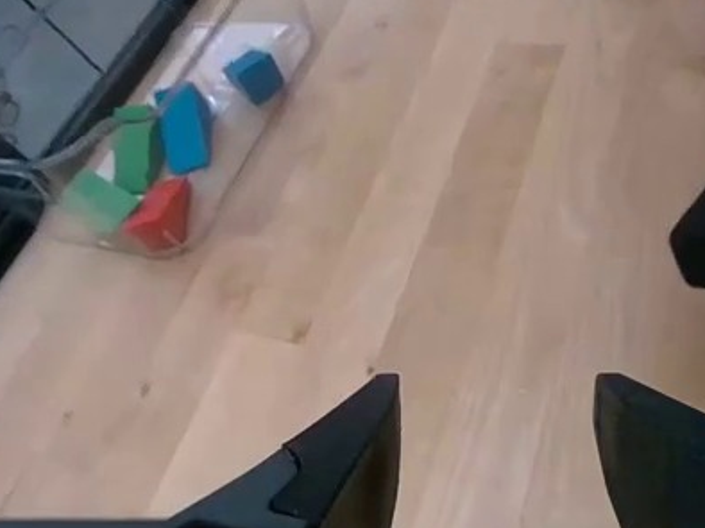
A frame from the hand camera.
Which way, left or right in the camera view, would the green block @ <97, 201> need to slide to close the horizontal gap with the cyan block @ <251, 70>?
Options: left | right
right
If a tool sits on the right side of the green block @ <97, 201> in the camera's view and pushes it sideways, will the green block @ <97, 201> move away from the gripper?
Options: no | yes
yes
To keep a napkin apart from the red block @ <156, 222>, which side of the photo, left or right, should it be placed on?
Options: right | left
right
